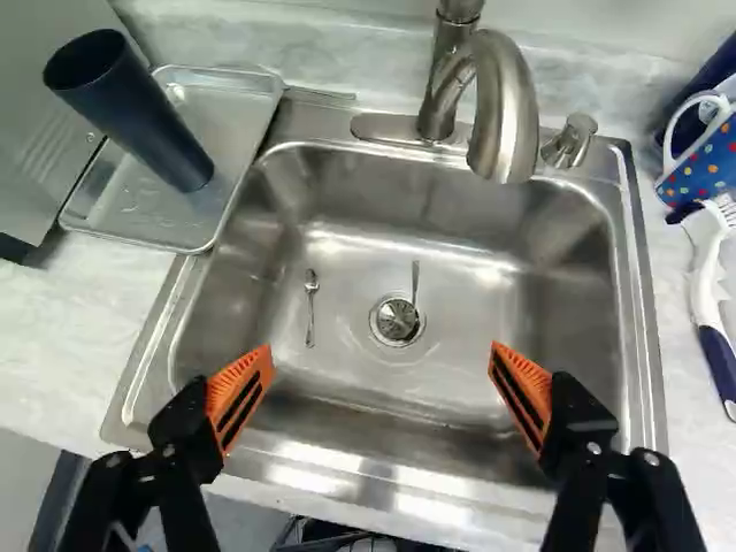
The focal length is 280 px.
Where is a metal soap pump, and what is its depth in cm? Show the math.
Pixel: (570, 140)
Edge pixels: (560, 132), (584, 155)
Apparent span = √((584 − 560)² + (155 − 132)²) = 33 px
Real span ≈ 4.6 cm
Depth = focal length × real span / apparent span = 280 × 4.6 / 33 = 39.0 cm
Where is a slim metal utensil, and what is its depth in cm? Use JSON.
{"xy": [414, 281], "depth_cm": 56.2}
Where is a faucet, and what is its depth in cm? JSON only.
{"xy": [505, 110], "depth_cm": 18.8}
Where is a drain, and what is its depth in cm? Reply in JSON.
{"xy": [398, 322], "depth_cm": 54.2}
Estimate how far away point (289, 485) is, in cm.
27.6
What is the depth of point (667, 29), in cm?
32.6
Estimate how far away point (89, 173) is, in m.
0.380
